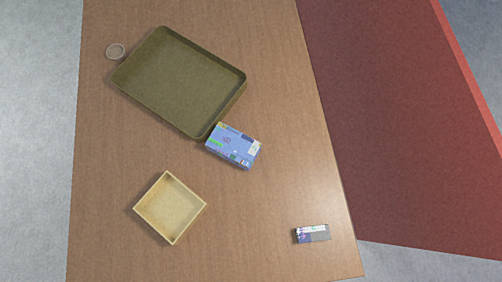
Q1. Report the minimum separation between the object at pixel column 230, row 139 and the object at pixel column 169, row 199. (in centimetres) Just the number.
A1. 10

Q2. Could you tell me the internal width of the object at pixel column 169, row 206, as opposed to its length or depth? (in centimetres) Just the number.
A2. 10

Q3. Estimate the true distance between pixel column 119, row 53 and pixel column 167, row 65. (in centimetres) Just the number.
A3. 14

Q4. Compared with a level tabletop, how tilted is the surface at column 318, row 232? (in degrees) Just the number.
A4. 0

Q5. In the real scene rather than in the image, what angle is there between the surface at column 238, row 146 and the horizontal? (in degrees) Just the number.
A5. 0

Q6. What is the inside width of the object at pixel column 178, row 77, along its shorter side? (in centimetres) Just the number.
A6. 21

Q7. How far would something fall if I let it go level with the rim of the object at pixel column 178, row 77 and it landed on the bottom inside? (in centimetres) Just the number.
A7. 3

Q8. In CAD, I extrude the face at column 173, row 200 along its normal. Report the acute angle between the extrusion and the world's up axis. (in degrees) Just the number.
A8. 0

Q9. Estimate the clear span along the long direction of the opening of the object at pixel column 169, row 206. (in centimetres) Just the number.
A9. 11

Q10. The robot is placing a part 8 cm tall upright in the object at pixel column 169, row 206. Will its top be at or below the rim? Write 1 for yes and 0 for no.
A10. 0

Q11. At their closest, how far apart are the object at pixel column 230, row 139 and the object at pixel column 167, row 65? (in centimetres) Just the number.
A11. 1

